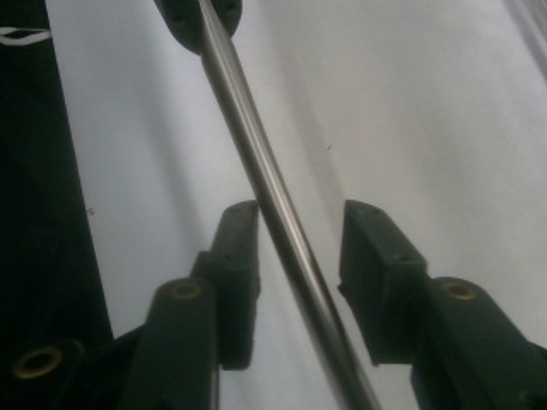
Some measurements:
- the spot at pixel (x=404, y=62) distance to camera: 0.190 metres
- the spot at pixel (x=334, y=67) distance to camera: 0.186 metres
- the spot at pixel (x=496, y=36) distance to camera: 0.200 metres
